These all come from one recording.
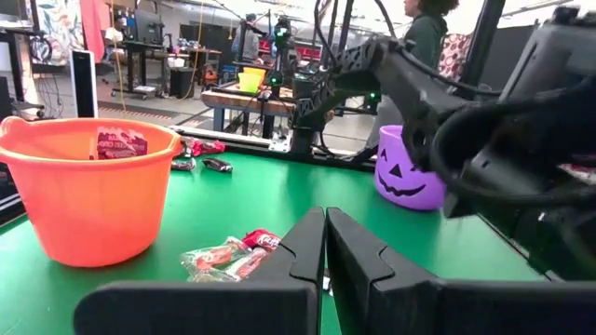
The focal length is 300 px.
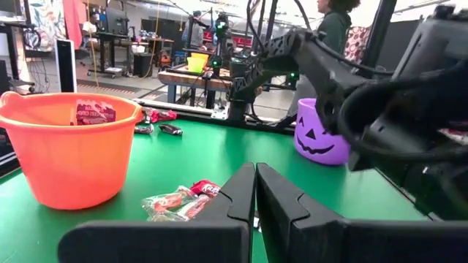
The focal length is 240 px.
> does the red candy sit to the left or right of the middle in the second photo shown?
Left
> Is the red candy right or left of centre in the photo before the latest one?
Left
